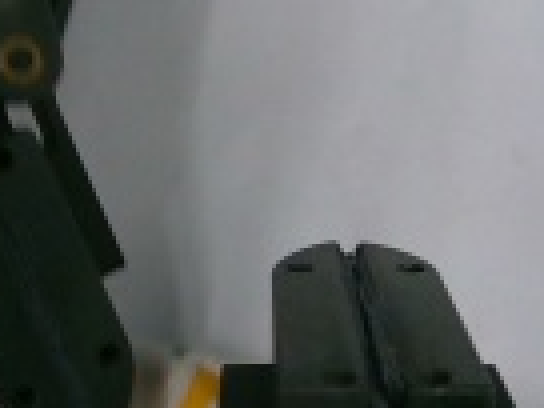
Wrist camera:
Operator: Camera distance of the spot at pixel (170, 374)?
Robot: The spot at pixel (170, 374) sits 11.8 centimeters from the camera.
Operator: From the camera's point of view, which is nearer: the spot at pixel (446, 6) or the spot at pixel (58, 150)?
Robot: Of the spot at pixel (446, 6) and the spot at pixel (58, 150), the shallower in depth is the spot at pixel (58, 150).
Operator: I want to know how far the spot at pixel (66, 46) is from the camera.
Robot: Looking through the camera, the spot at pixel (66, 46) is about 13.6 centimeters away.
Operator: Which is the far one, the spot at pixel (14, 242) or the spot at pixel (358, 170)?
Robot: Between the spot at pixel (14, 242) and the spot at pixel (358, 170), the greater distance from the camera belongs to the spot at pixel (358, 170).
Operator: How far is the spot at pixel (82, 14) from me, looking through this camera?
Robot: Seen from the camera, the spot at pixel (82, 14) lies at a depth of 13.7 centimeters.
